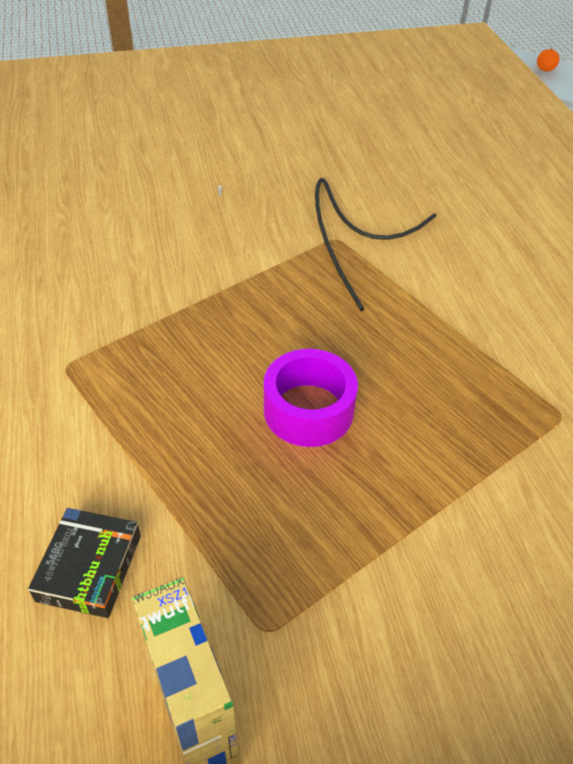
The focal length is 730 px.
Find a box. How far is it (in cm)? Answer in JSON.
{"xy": [86, 562], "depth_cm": 66.5}
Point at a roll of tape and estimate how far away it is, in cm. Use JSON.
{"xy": [315, 374], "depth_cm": 83.5}
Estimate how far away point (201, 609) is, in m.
0.668
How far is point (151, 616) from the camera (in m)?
0.497
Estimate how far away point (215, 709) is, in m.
0.459
